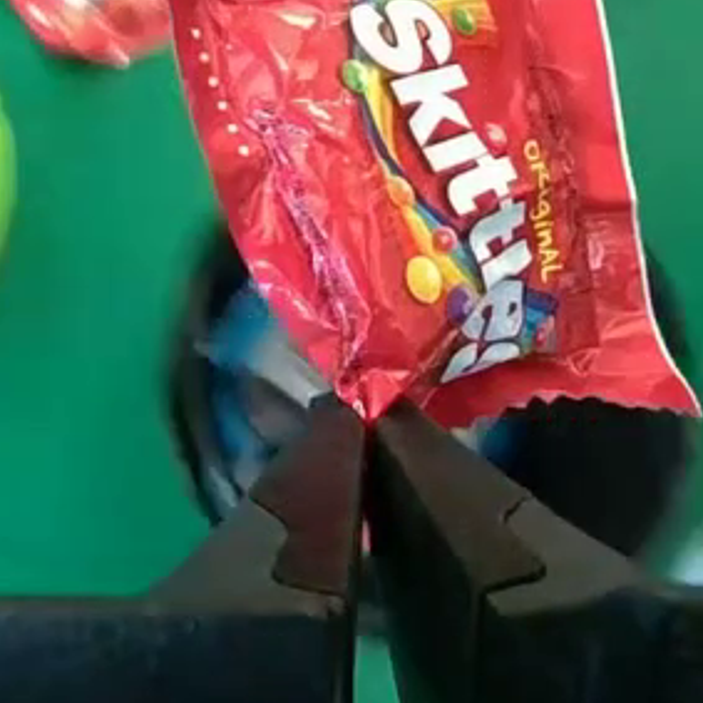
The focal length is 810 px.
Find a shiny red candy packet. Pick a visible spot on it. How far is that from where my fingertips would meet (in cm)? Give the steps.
Where the fingertips would meet: at (368, 436), depth ~ 11.0 cm
Shiny red candy packet: at (396, 65), depth ~ 10.6 cm
Forward = object depth - fingertip depth = 10.6 - 11.0 = -0.4 cm
Right of the fingertips ~ 0.3 cm
Down from the fingertips ~ -4.9 cm
Straight-line distance = sqrt(forward**2 + right**2 + down**2) = sqrt((-0.4)**2 + 0.3**2 + (-4.9)**2) = 4.9 cm
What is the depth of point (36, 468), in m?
0.294
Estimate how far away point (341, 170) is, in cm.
10.4
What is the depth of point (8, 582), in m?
0.279
